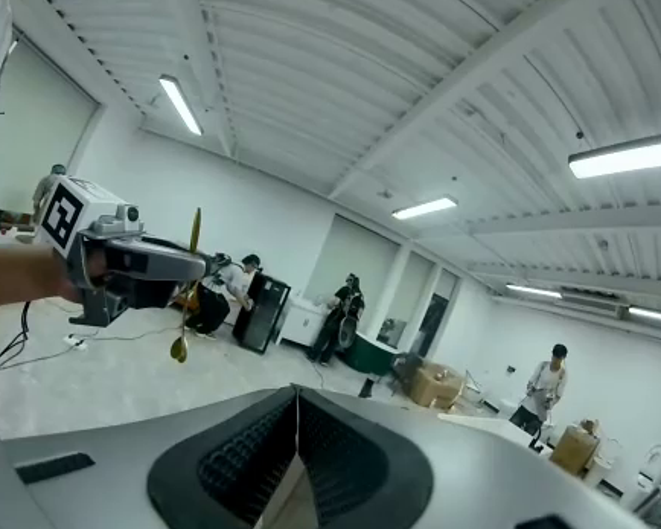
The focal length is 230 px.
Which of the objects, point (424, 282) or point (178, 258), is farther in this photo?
point (424, 282)

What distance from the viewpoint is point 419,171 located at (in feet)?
8.41

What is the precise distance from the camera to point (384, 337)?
4.84m

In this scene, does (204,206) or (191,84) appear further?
(204,206)

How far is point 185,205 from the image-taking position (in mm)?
3403

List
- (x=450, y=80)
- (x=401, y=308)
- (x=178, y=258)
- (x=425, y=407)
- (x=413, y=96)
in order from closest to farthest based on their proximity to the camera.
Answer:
1. (x=178, y=258)
2. (x=450, y=80)
3. (x=413, y=96)
4. (x=425, y=407)
5. (x=401, y=308)

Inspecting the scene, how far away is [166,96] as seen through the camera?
7.671ft

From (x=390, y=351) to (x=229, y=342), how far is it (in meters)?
2.72

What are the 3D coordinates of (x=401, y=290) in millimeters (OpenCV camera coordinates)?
(1496, 537, 4824)

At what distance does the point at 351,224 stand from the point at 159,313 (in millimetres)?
3547

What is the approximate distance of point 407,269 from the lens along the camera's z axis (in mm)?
4832

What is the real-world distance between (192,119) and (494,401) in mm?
7213

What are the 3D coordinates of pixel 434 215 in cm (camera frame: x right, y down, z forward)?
(164.9, -76.7, 353.6)

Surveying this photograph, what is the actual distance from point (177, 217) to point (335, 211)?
2.81 metres

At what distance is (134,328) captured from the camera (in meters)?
1.97

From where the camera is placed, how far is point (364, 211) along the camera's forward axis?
4157 millimetres

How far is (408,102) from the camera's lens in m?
1.66
